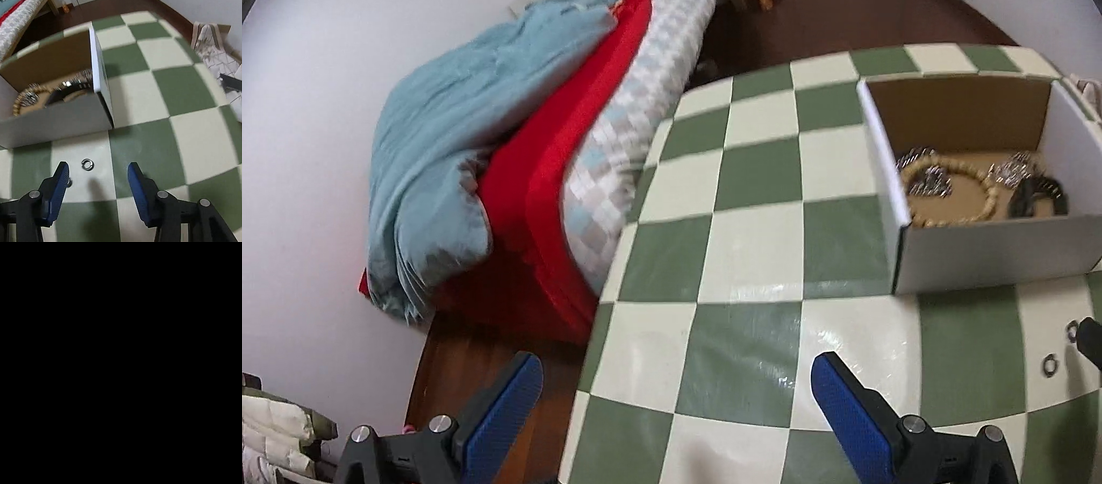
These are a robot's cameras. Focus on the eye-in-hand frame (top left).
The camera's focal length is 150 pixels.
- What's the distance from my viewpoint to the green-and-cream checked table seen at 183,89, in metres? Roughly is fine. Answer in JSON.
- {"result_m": 0.18}
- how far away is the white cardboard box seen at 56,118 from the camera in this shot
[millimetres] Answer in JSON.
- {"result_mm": 130}
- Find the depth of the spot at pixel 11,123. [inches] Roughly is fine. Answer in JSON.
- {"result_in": 5}
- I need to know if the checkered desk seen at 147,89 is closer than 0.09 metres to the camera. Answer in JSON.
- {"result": false}
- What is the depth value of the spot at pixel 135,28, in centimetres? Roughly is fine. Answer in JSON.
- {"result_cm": 27}
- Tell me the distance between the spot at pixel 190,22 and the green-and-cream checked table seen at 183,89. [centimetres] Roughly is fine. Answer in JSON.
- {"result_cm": 111}
